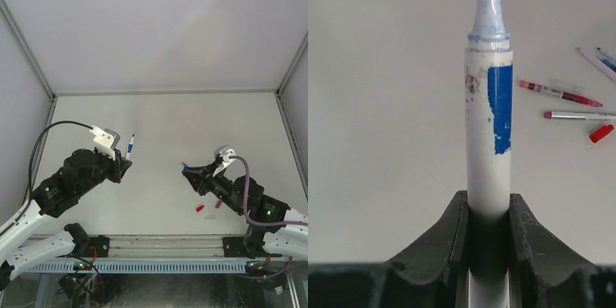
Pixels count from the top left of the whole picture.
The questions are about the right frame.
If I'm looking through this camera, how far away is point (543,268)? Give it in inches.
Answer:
Approx. 2.9 in.
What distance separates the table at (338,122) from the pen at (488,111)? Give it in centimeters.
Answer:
Approx. 36.4 cm.
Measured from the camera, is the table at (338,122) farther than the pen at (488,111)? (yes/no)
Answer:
Yes.
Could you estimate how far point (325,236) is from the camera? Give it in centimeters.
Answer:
Approx. 38.8 cm.
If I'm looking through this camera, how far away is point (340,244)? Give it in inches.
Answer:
Approx. 15.2 in.
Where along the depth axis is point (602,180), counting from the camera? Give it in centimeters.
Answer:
Approx. 43.0 cm.
